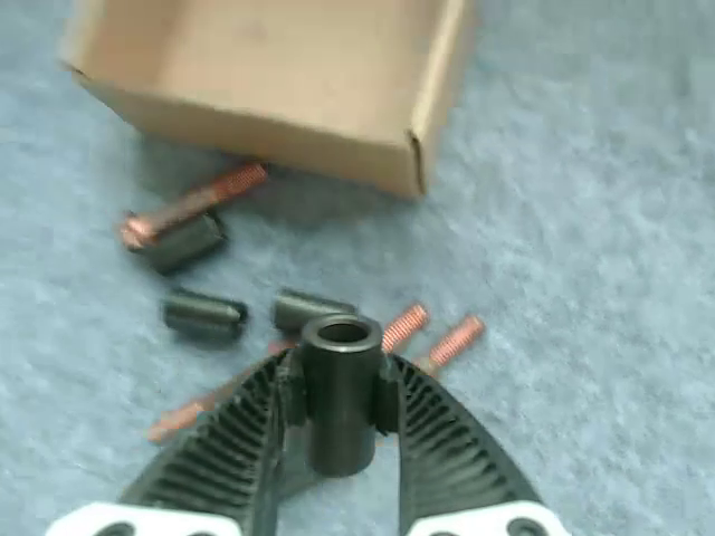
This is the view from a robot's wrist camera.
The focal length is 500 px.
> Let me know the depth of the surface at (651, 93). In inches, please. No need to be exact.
about 9in
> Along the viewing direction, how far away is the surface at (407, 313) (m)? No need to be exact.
about 0.22m
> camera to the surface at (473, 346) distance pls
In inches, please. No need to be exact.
about 8in
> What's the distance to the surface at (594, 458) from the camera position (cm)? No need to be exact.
about 20cm
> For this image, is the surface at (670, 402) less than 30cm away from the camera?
yes
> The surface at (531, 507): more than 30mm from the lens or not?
yes
